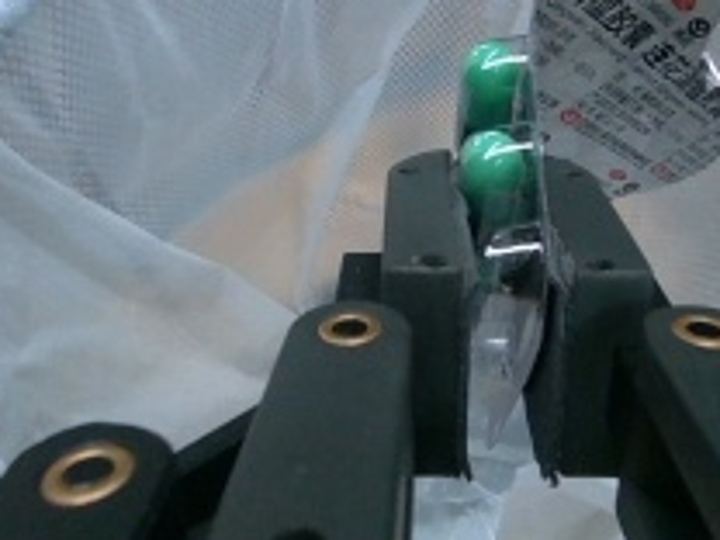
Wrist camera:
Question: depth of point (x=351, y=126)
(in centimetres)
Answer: approx. 31.6 centimetres

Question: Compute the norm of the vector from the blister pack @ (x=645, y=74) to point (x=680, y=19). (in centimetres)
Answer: approx. 1.2 centimetres

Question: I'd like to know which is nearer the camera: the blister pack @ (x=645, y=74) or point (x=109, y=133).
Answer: the blister pack @ (x=645, y=74)

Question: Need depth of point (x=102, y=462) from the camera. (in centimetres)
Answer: approx. 6.7 centimetres

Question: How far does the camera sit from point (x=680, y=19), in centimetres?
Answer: approx. 10.3 centimetres

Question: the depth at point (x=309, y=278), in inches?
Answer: approx. 14.7 inches

